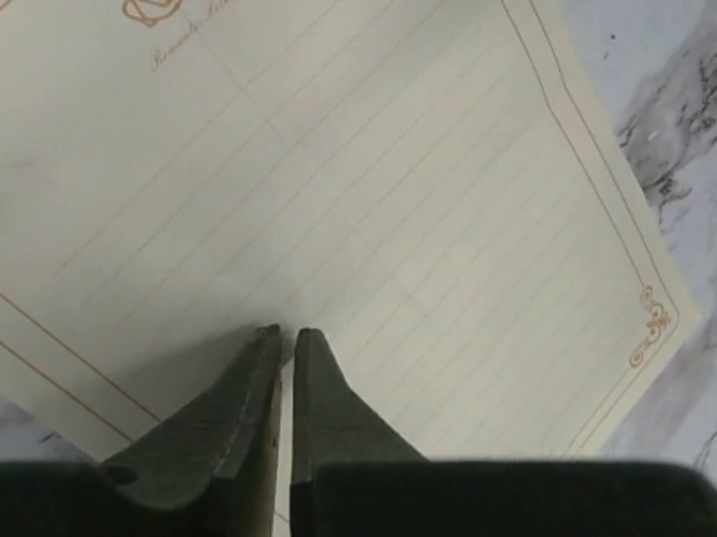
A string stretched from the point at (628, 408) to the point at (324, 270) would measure 12.8 centimetres.
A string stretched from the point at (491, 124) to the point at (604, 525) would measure 14.6 centimetres.
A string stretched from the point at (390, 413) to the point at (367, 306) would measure 3.1 centimetres.
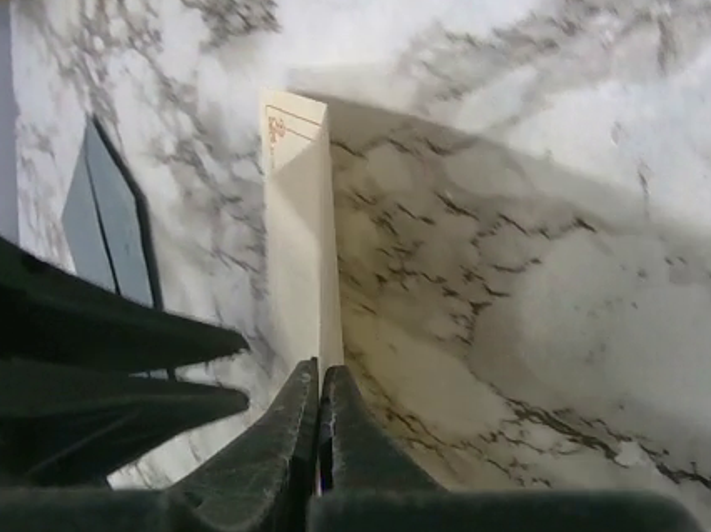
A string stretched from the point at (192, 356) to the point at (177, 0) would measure 18.0 centimetres.
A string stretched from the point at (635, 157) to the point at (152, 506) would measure 12.7 centimetres.
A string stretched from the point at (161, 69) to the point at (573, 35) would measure 25.7 centimetres.
